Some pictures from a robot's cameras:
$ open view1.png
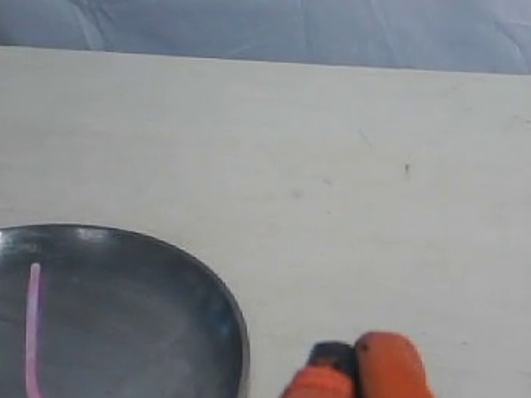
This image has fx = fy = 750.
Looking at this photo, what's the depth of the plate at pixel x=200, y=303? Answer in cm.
41.7
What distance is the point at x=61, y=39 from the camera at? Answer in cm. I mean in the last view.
89.8
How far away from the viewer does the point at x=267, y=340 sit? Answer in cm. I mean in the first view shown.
40.7
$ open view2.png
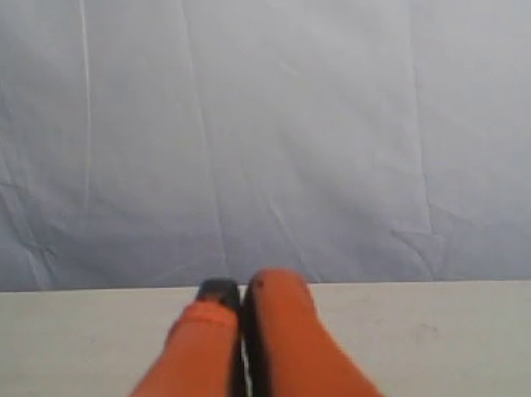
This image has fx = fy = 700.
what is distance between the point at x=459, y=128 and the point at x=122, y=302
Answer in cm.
41.4
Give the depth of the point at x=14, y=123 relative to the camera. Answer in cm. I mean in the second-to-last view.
65.9
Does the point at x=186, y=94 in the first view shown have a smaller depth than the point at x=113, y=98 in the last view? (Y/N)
Y.
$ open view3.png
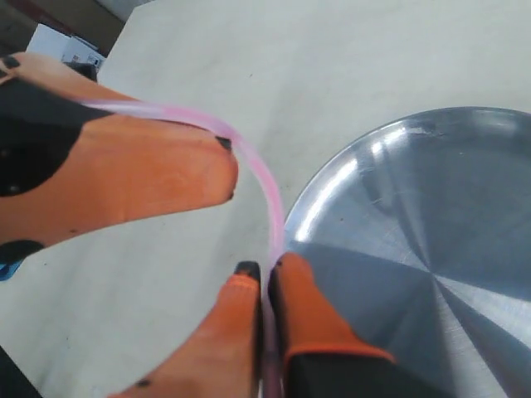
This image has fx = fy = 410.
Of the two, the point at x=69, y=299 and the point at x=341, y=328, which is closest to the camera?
point at x=341, y=328
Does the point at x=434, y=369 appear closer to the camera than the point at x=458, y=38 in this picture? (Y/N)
Y.
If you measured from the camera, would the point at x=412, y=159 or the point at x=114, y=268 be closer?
point at x=412, y=159
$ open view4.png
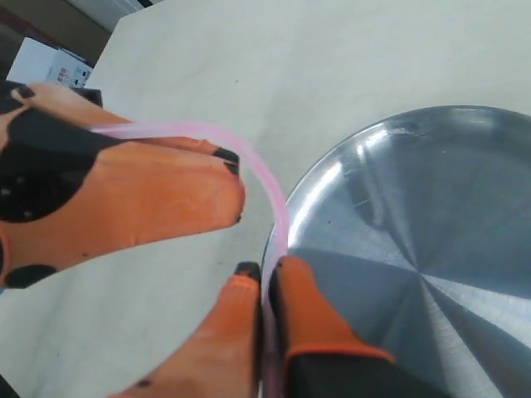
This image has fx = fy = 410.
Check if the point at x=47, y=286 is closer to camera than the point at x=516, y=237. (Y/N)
N.
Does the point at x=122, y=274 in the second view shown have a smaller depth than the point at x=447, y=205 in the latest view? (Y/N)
N.
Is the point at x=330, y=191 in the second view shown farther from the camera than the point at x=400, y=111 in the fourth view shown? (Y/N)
Y.
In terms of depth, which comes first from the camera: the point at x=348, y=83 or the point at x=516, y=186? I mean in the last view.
point at x=516, y=186
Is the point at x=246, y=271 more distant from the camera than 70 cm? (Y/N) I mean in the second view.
Y.
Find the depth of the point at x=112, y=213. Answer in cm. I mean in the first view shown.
52.8
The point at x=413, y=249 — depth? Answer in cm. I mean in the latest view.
32.2
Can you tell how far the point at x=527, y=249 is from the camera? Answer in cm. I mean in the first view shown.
45.7
